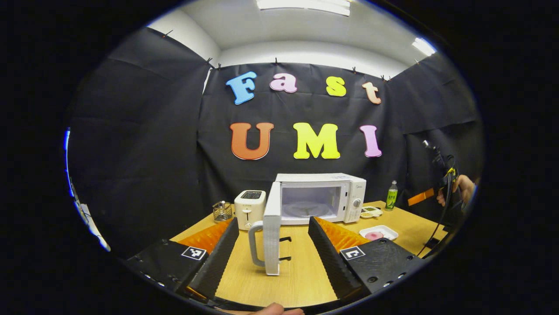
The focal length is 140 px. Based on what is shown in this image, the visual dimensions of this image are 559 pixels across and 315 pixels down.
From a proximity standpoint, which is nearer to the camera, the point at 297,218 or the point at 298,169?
the point at 297,218

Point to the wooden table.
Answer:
[297,275]

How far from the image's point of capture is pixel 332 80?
0.948 m

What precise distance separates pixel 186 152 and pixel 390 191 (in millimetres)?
1296

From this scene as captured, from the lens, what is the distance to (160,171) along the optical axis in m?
0.614

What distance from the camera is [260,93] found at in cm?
94.2

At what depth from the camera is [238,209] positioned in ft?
1.607

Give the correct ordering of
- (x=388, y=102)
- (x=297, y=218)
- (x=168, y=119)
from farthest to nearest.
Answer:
(x=388, y=102)
(x=168, y=119)
(x=297, y=218)

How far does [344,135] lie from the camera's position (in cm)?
93.5

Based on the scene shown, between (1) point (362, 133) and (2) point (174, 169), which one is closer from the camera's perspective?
(2) point (174, 169)

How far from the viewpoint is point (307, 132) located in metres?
0.950

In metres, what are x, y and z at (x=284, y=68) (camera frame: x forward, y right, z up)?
(0.953, 0.058, 0.896)

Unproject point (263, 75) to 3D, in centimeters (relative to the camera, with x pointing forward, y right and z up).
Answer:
(94.3, -10.9, 78.4)

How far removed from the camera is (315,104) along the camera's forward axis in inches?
37.57

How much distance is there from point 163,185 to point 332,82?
1.512 m

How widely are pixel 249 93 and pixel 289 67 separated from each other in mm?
459

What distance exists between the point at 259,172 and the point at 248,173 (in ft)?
0.246

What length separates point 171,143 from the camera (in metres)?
0.690
